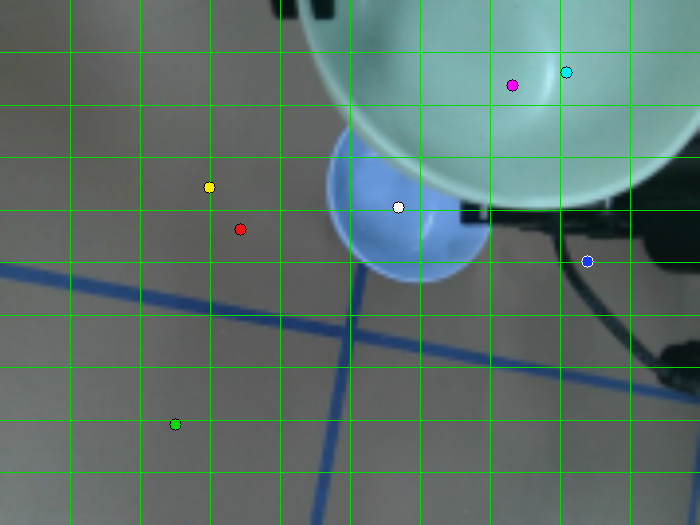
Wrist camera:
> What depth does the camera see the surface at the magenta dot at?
191 mm.
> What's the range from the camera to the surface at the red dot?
384 mm.
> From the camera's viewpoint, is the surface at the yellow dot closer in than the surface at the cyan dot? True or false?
False.
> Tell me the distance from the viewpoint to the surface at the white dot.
416 mm.
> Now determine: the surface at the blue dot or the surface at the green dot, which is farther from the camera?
The surface at the blue dot.
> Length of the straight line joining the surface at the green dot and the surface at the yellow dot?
176 mm.
